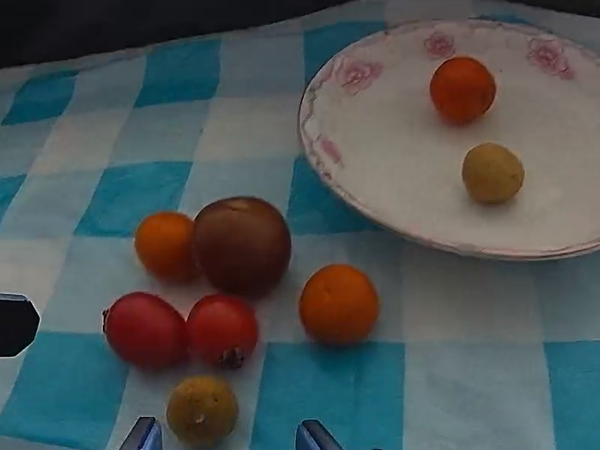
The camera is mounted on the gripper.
Poking the small brownish fruit at column 202, row 411 so it moves away from the image's vertical centre line: left or right side?
Answer: right
If you read the photo like a line of Hebrew text, does the small brownish fruit at column 202, row 411 come before or after the middle?
Answer: after
